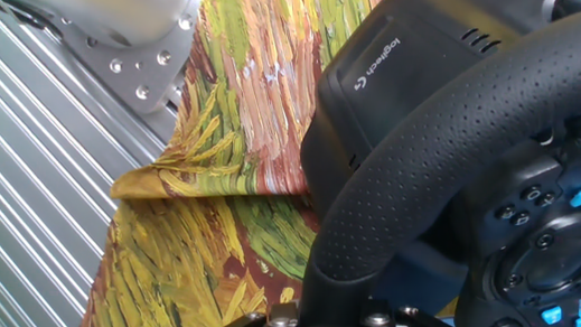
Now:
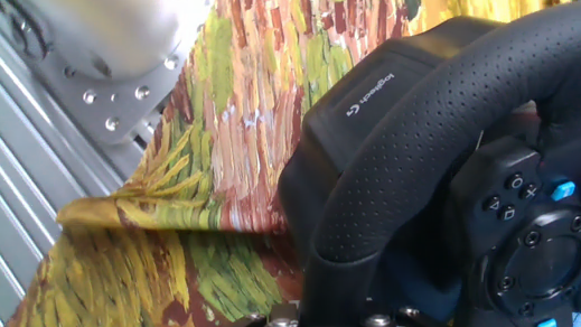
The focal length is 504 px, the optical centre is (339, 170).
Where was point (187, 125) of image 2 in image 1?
[212, 85]
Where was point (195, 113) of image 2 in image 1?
[217, 72]
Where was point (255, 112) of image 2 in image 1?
[275, 65]
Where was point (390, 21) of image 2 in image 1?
out of view
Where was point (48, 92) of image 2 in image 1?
[79, 61]
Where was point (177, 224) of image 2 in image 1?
[218, 192]
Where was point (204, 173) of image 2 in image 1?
[236, 132]
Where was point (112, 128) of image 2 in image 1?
[143, 97]
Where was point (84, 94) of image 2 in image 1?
[110, 64]
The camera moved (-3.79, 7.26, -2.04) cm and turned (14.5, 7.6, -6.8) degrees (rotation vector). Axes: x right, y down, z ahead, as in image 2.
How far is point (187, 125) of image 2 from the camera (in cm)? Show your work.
Same point in image 1: (212, 85)
Lens distortion: small
With the camera's turn undone = (212, 85) rotated by (-14.5, -7.6, 6.8) degrees = (144, 194)
Disparity in y = 194 − 125 = 69 px
Pixels from centre = 194 − 170 = 24 px
Depth = (focal length × move down − pixels from centre × move ahead) ÷ disparity = (504 × 7.26 − 24 × (-2.04)) ÷ 69 = (3659.04 − (-48.96)) ÷ 69 = 3708 ÷ 69 = 53.7 cm
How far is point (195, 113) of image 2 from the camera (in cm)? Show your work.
Same point in image 1: (217, 72)
Lens distortion: small
With the camera's turn undone = (217, 72) rotated by (-14.5, -7.6, 6.8) degrees = (152, 181)
Disparity in y = 181 − 113 = 68 px
Pixels from centre = 181 − 170 = 11 px
Depth = (focal length × move down − pixels from centre × move ahead) ÷ disparity = (504 × 7.26 − 11 × (-2.04)) ÷ 68 = (3659.04 − (-22.44)) ÷ 68 = 3681.48 ÷ 68 = 54.1 cm
